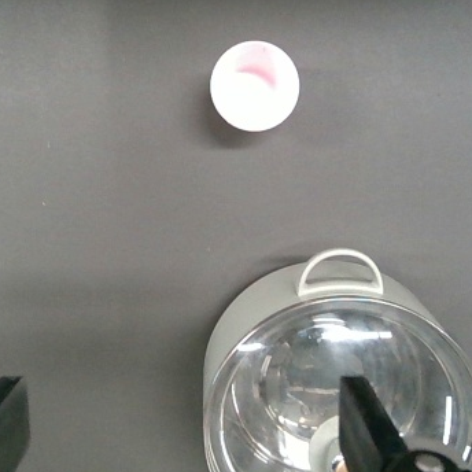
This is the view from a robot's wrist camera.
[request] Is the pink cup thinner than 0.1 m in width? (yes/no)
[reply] Yes
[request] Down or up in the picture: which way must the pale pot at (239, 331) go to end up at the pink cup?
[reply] Up
